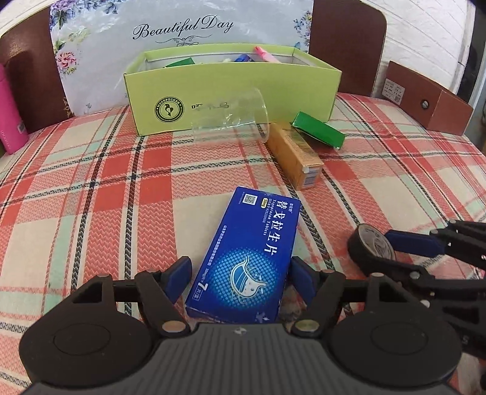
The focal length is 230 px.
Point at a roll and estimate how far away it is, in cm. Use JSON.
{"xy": [372, 249], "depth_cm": 15.0}
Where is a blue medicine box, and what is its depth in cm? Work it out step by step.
Location: (252, 258)
Edges: (208, 249), (288, 268)
Apparent size = sqrt((288 - 208)^2 + (268 - 249)^2) = 82 px
Actual size ≈ 5.3 cm
Depth = focal length * actual size / apparent size = 230 * 5.3 / 82 = 14.9 cm
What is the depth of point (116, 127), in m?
0.282
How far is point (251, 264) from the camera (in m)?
0.136
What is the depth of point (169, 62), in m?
0.321
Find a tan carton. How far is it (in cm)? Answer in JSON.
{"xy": [295, 155], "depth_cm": 20.5}
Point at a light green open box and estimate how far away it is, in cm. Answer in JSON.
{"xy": [231, 88], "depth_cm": 24.3}
